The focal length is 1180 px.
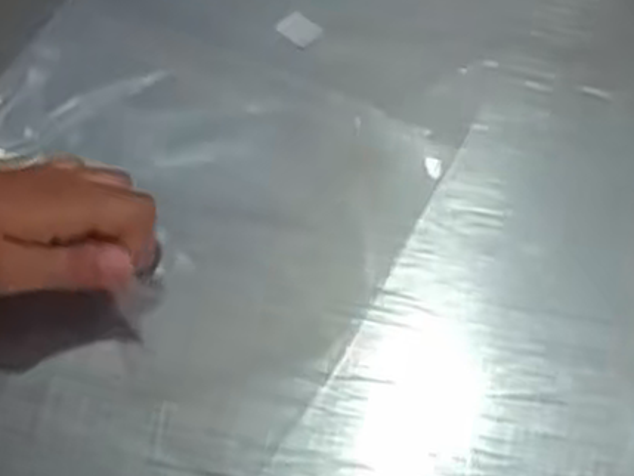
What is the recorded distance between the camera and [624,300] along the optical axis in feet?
1.727

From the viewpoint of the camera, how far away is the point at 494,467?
1.612 ft

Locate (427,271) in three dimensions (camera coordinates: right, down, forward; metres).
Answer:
(0.052, 0.015, 0.547)

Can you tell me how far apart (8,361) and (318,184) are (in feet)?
0.547

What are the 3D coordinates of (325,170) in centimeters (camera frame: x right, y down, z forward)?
(0.4, -3.3, 58.0)

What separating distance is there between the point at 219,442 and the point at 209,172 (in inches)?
5.55

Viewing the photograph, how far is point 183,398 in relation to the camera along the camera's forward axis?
519 millimetres

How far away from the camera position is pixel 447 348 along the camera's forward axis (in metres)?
0.525

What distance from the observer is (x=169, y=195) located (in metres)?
0.570

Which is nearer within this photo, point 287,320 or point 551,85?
point 287,320

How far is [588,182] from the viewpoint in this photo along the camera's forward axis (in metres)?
0.564

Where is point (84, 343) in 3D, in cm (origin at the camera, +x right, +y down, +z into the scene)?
(-10.5, 4.8, 53.6)

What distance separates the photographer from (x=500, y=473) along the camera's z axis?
0.490 m

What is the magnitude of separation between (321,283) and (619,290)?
136mm

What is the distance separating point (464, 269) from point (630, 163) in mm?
101

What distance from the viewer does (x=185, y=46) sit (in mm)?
633

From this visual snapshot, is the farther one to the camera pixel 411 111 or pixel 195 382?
pixel 411 111

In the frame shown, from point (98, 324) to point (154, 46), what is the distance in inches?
6.78

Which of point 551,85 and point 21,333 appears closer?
point 21,333

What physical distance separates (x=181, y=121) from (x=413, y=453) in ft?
0.698

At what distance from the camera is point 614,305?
0.526 m
